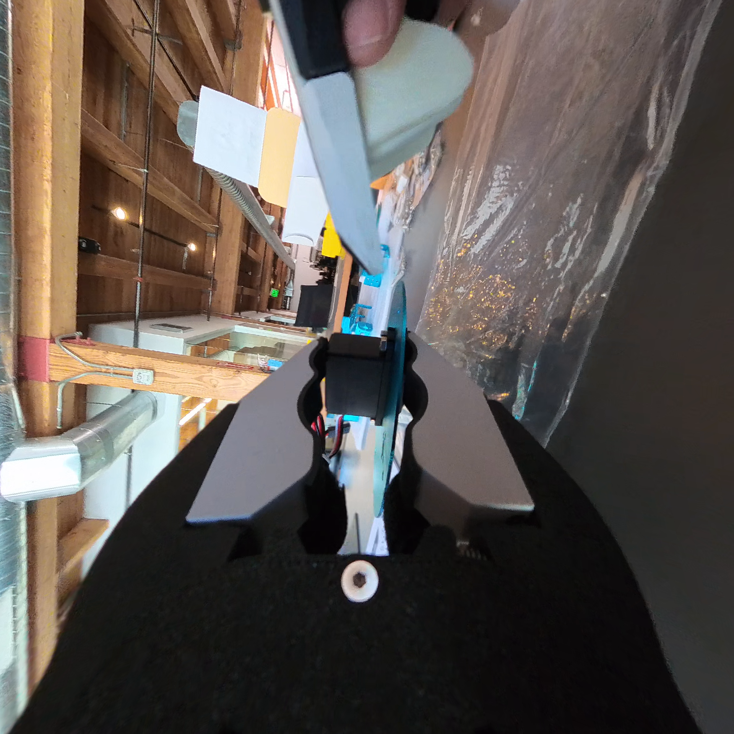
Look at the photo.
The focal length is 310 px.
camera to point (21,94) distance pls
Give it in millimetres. 2022
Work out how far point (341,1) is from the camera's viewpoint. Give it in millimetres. 88
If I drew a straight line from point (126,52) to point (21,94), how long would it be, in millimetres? 2236
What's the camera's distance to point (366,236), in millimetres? 121
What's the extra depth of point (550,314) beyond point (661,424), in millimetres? 43
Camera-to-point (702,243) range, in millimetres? 77
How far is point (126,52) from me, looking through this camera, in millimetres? 3415
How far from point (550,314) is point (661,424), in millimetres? 57
